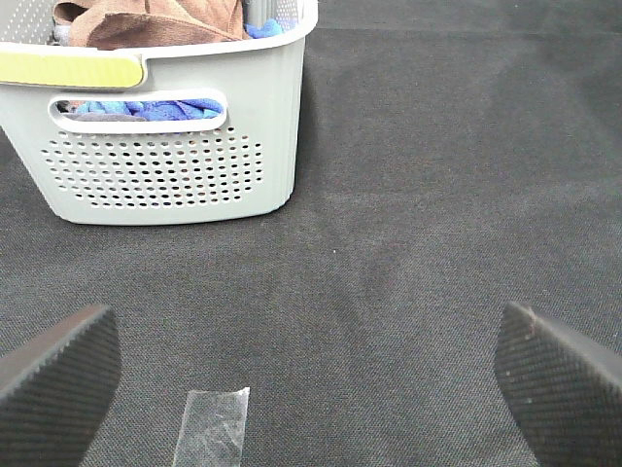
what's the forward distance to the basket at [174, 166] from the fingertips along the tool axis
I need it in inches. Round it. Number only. 11
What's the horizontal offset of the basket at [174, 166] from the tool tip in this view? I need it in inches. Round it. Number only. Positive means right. -4
